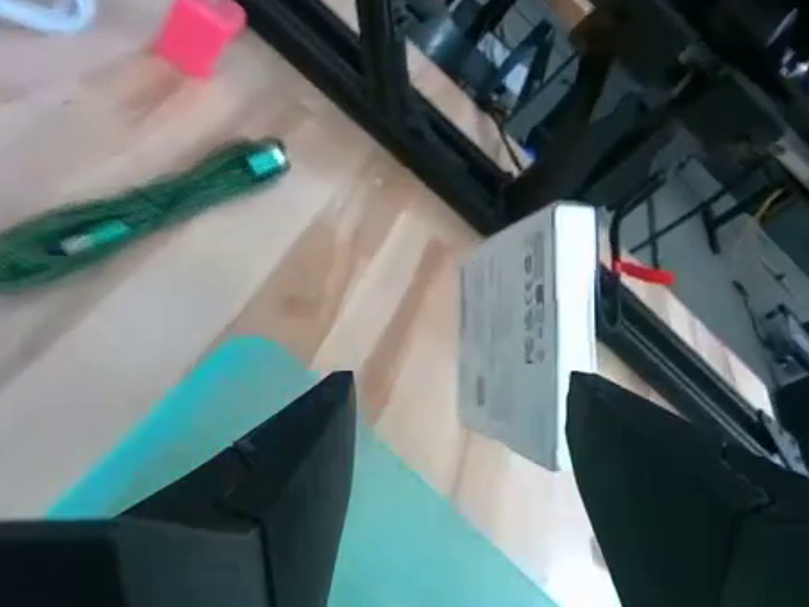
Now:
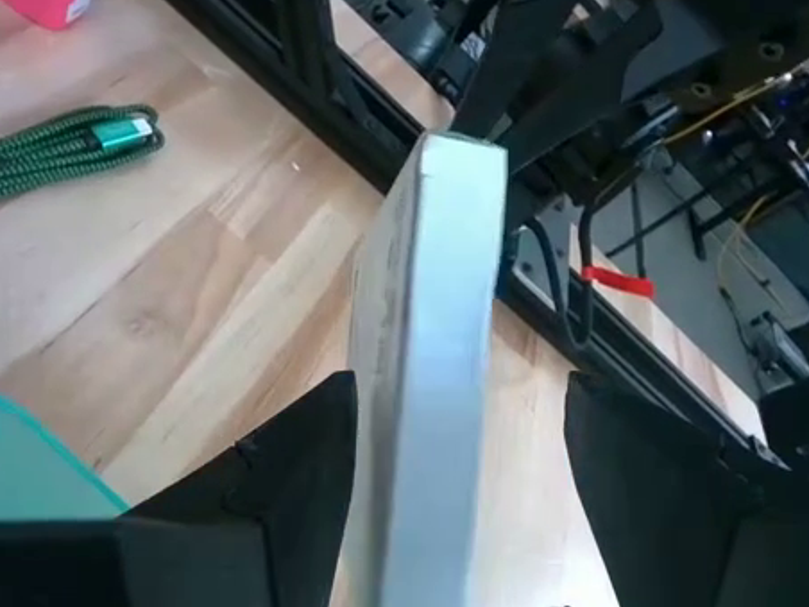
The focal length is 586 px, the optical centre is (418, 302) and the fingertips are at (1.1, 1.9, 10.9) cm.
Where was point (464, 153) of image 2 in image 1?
[575, 215]
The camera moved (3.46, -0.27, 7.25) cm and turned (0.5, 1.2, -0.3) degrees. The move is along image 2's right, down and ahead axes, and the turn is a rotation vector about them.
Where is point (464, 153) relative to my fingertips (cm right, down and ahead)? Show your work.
Same point in image 1: (575, 215)
Lens distortion: small
With the camera's turn undone = (575, 215) rotated by (-0.5, -1.2, 0.3) degrees = (562, 221)
Shift in x = 562 - 464 = 98 px
Pixels from centre = 562 - 418 = 144 px
Depth = (focal length * move right - pixels from centre * move ahead) / shift = (586 * 3.46 - 144 * 7.25) / 98 = (2027.56 - 1044) / 98 = 983.56 / 98 = 10.0 cm
Right of the camera = (x - centre x) * depth / focal length = (464 - 418) * 10.0 / 586 = 0.8 cm
Down from the camera = (y - centre y) * depth / focal length = (153 - 302) * 10.0 / 586 = -2.5 cm
From the fingertips = (right, down, depth) - fingertips = (0.8, -2.5, 10.0) - (1.1, 1.9, 10.9) = (-0.3, -4.4, -0.9) cm
Is that point where the fingertips would close? no
